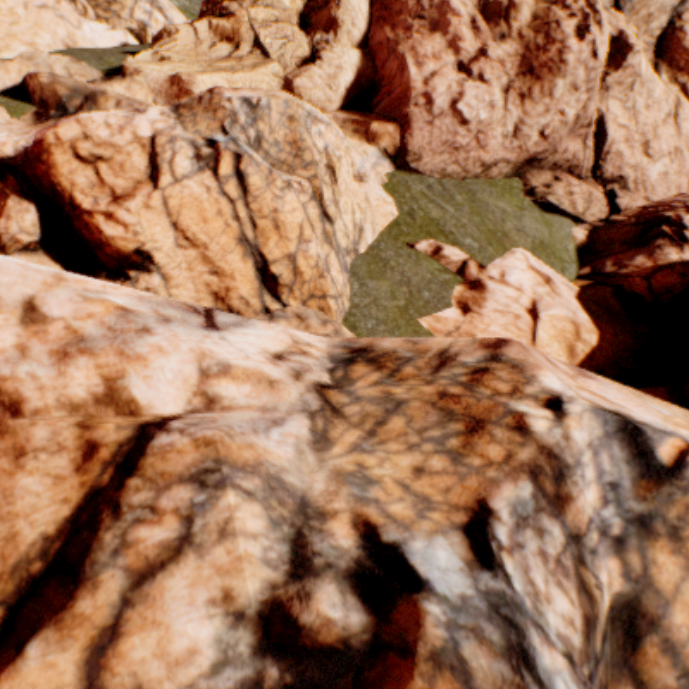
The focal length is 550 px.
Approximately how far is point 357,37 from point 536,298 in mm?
9232

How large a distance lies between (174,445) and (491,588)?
2.25 m

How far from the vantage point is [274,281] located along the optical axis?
393 inches

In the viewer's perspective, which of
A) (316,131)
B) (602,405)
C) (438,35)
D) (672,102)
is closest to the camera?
(602,405)

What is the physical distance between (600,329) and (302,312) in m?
6.74

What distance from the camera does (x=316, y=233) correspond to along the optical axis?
1040 centimetres

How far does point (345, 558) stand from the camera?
359 cm

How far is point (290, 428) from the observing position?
4.33m

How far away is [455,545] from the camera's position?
147 inches

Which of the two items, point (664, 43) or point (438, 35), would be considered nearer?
point (438, 35)

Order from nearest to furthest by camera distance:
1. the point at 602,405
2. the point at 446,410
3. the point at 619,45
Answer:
the point at 446,410, the point at 602,405, the point at 619,45

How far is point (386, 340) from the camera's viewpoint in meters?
5.94

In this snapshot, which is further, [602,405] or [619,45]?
[619,45]

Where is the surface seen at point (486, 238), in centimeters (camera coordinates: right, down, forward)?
(329, -252, 1328)

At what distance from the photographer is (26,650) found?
3.15 m

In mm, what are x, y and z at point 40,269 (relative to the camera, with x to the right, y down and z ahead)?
(-2544, -628, 4360)

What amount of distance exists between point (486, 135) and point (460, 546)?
12889 mm

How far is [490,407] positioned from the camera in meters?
4.73

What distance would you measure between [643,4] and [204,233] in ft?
55.3

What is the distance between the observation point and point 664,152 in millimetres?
17746

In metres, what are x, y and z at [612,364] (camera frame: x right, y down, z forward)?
(5.67, 0.39, 12.44)

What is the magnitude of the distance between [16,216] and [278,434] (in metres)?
7.11

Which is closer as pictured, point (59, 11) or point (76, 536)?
point (76, 536)
